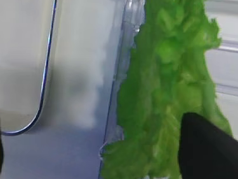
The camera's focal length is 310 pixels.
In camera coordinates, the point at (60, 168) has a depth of 25cm.
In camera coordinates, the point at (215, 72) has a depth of 22cm.
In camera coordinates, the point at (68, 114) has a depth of 25cm.
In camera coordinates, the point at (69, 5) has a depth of 23cm.
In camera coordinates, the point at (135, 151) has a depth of 16cm.
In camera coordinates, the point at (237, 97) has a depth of 21cm.
